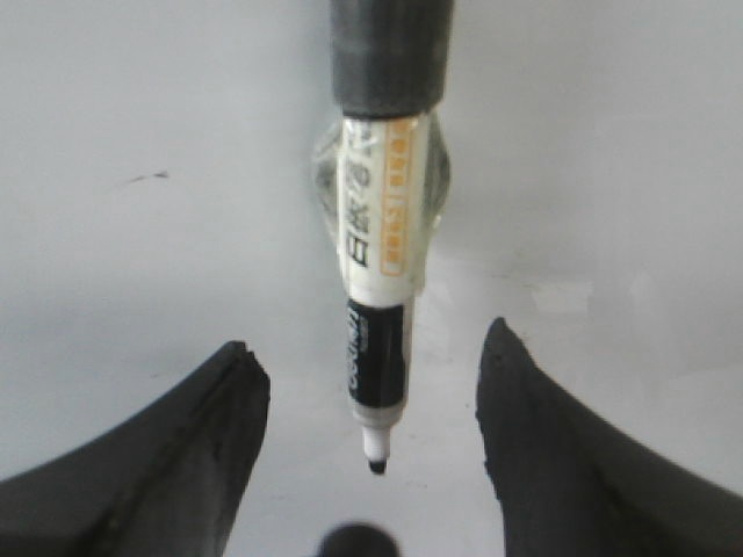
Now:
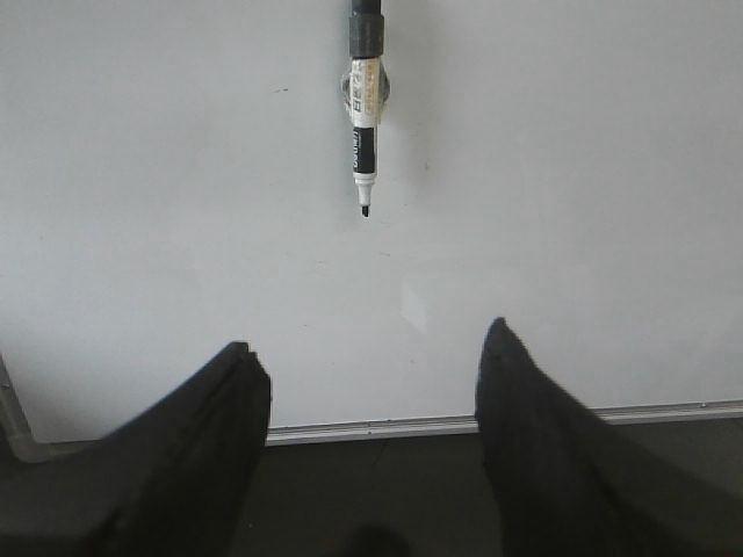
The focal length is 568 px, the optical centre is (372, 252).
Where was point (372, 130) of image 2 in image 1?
[399, 311]
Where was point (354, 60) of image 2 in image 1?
[350, 121]
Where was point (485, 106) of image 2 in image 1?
[698, 212]
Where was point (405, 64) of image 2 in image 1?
[497, 109]
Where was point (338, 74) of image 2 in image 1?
[304, 136]
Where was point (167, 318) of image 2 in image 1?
out of view
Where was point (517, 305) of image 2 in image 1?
out of view
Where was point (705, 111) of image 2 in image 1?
out of view
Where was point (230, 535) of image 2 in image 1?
on the gripper
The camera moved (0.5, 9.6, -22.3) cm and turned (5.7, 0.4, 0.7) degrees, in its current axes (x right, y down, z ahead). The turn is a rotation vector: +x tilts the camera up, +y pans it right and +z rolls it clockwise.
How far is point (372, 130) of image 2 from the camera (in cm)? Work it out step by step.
Match in image 1: (399, 311)
Lens distortion: small
Corrected for the turn = (399, 311) rotated by (-5.7, -0.4, -0.7) degrees = (396, 369)
Shift in y = 369 - 130 = 239 px
Pixels from centre = 369 - 252 = 117 px
Depth = (focal length * move down - pixels from centre * move ahead) / shift = (568 * 9.6 - 117 * (-22.3)) / 239 = (5452.8 - (-2609.1)) / 239 = 8061.9 / 239 = 33.7 cm
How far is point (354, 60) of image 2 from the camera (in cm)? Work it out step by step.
Match in image 1: (350, 121)
Lens distortion: small
Corrected for the turn = (350, 121) rotated by (-5.7, -0.4, -0.7) degrees = (345, 180)
Shift in y = 180 - 60 = 120 px
Pixels from centre = 180 - 252 = -72 px
Depth = (focal length * move down - pixels from centre * move ahead) / shift = (568 * 9.6 - (-72) * (-22.3)) / 120 = (5452.8 - 1605.6) / 120 = 3847.2 / 120 = 32.1 cm
